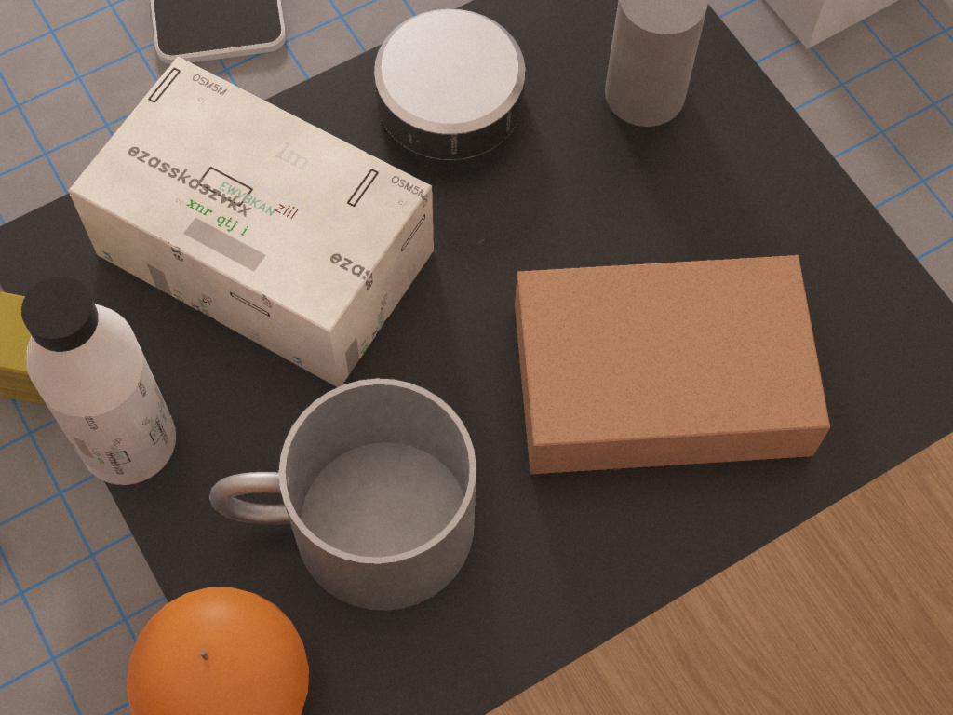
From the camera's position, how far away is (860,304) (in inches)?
32.18

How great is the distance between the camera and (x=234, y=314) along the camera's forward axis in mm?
783

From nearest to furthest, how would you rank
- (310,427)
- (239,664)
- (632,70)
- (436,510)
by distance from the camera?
(239,664), (310,427), (436,510), (632,70)

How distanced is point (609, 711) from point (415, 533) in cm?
88.2

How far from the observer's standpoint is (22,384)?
2.508 feet

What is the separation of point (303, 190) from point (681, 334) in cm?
20.6

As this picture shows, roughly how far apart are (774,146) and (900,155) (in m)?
0.07

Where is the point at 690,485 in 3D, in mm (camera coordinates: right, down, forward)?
(110, 66, 772)

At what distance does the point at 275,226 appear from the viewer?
754 millimetres

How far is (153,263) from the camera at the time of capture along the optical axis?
78.5cm

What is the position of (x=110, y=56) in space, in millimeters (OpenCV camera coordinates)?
(-216, -177, 882)

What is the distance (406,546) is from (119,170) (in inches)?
9.50

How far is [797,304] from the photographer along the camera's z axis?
30.34 inches

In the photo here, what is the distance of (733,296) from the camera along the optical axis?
30.41 inches

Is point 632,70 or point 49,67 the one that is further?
point 49,67

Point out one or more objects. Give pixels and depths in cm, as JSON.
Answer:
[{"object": "bottle", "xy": [96, 383], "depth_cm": 66.7}]

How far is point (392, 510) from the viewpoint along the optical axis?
2.494 feet

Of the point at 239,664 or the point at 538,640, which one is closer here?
the point at 239,664
